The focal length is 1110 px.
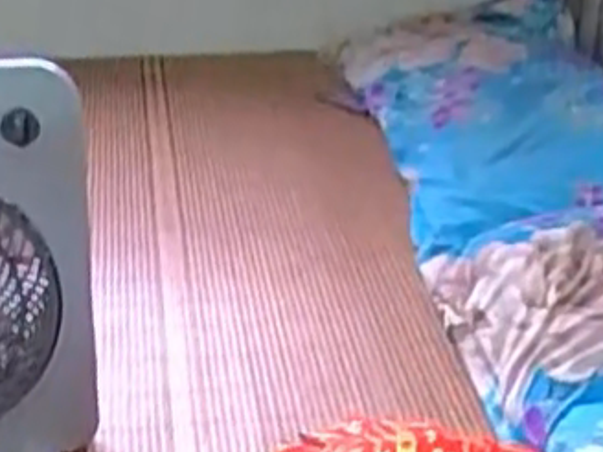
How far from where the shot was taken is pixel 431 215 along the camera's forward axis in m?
1.375

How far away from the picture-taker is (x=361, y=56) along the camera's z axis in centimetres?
188.7

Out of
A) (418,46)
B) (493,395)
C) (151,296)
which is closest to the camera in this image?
(493,395)

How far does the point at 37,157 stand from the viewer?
866 mm

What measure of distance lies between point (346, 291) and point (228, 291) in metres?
0.138

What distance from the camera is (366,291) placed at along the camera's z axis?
4.206ft

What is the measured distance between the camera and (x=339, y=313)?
129.6 centimetres

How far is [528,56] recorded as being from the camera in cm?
168.8

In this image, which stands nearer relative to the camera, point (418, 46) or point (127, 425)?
point (127, 425)

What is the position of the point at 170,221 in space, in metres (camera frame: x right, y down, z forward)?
(-0.166, -0.006, 1.391)

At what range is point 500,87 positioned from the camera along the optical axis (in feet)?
5.243

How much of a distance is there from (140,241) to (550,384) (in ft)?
1.739

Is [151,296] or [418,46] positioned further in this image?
[418,46]

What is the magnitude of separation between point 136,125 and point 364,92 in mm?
370

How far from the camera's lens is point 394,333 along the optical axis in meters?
1.246

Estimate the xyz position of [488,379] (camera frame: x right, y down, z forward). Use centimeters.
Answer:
(18.4, 15.1, 111.2)

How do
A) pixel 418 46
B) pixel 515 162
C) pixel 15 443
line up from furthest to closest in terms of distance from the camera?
1. pixel 418 46
2. pixel 515 162
3. pixel 15 443

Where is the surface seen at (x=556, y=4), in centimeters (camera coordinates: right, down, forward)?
(44.5, -38.8, 195.7)

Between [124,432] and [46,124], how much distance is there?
334mm

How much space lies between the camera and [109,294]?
1.265 metres

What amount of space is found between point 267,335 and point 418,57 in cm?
58.4

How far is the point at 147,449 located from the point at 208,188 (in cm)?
51.0

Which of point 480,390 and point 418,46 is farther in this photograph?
point 418,46
